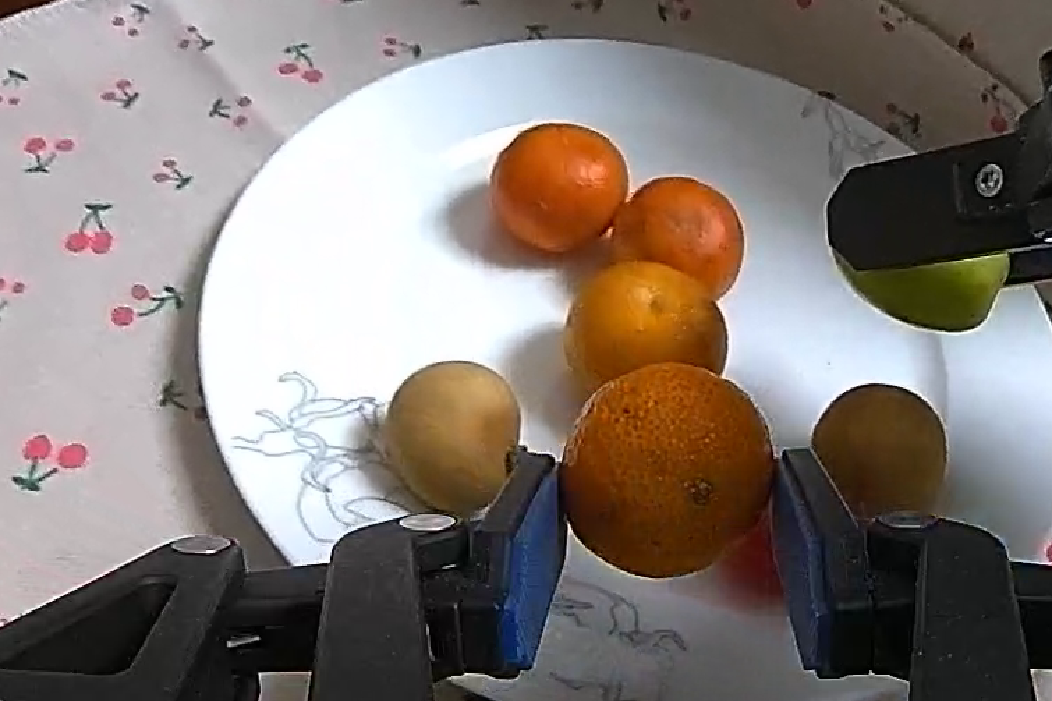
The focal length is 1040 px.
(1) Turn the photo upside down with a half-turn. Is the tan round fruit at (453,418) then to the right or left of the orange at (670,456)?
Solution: right
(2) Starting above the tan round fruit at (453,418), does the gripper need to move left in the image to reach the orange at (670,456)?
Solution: no
